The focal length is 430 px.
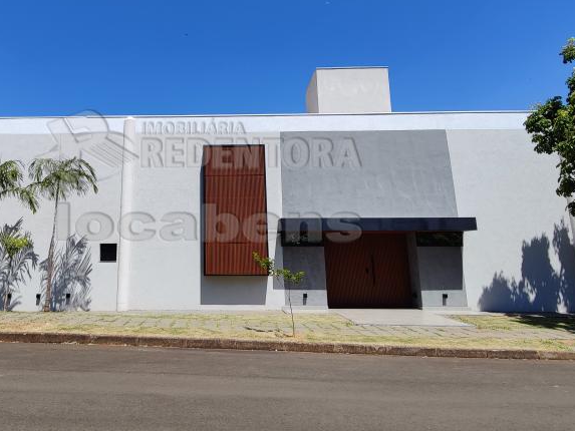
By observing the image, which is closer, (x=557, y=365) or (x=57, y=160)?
(x=557, y=365)

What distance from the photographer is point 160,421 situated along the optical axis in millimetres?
4713

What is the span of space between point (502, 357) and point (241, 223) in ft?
29.2

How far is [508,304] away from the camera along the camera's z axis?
59.3ft

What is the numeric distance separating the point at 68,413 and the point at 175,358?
145 inches

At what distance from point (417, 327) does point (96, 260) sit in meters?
11.0

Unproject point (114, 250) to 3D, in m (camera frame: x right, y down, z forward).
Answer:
(-6.60, 1.32, 15.57)

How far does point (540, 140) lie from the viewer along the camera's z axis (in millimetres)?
14334

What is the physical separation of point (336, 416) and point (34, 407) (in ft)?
11.6

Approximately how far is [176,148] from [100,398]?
1240 cm

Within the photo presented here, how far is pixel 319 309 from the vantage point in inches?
654

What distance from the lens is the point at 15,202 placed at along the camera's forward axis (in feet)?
49.2

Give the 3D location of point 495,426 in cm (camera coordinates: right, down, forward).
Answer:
(218, 227, 548)

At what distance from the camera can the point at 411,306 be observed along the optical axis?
18256 mm

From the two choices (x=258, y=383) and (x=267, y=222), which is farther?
(x=267, y=222)

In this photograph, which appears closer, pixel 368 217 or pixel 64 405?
pixel 64 405

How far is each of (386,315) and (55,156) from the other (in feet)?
44.4

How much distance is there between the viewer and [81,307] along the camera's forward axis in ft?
49.4

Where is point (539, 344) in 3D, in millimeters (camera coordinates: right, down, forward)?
(5417, 2782, 11144)

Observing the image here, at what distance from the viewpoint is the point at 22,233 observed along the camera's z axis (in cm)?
1492

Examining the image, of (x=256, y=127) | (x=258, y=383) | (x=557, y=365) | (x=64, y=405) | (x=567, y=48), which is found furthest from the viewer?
(x=256, y=127)

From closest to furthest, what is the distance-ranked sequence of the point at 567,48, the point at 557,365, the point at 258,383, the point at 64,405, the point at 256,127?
the point at 64,405
the point at 258,383
the point at 557,365
the point at 567,48
the point at 256,127

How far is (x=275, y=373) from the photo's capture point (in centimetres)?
754
